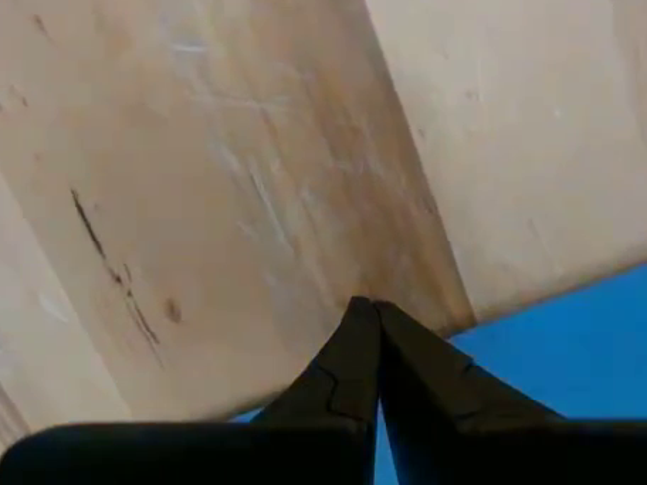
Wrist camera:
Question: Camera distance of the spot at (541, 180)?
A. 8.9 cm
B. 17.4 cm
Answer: A

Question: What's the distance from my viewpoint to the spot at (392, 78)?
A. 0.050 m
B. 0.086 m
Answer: B

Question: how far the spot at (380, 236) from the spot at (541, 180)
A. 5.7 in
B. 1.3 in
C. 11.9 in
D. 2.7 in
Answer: B

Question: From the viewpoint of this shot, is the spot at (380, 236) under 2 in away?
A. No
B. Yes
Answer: A

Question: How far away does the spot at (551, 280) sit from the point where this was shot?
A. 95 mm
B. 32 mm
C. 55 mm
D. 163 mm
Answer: A

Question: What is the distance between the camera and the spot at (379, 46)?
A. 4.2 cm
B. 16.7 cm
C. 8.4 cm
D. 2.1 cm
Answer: C

